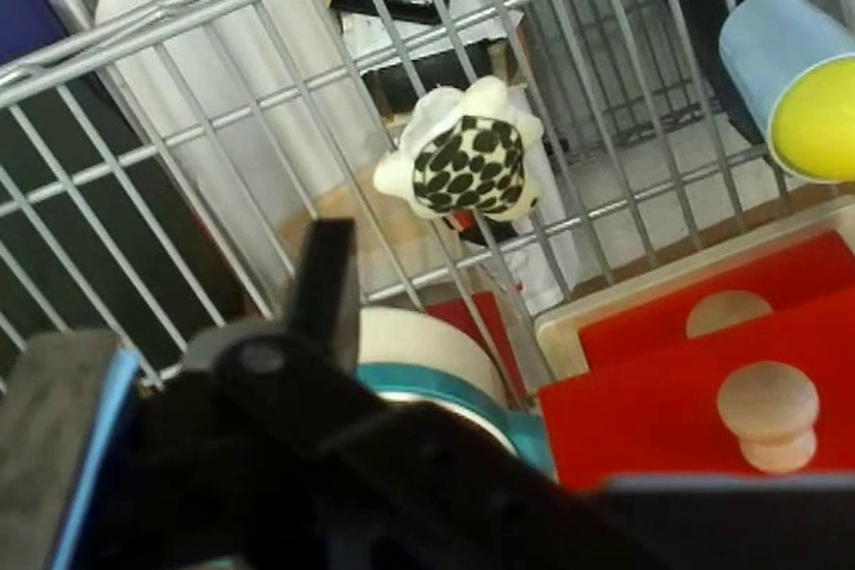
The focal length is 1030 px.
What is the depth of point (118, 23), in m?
0.388
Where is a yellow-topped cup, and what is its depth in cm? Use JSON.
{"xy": [827, 93], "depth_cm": 32.2}
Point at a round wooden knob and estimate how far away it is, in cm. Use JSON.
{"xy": [765, 391], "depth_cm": 25.5}
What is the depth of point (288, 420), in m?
0.103
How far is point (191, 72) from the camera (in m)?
0.814
